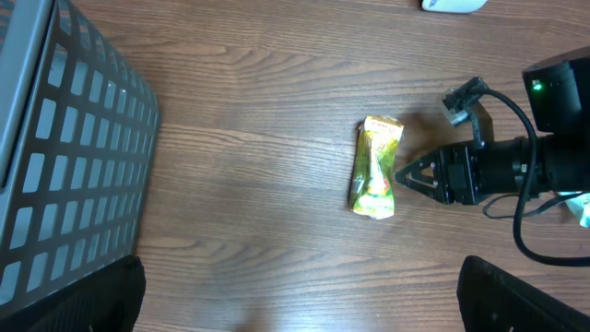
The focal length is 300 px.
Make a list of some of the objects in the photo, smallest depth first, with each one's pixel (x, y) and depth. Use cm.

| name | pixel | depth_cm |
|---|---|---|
| gray plastic basket | [79, 125] | 23.2 |
| yellow green snack packet | [379, 137] | 40.0 |

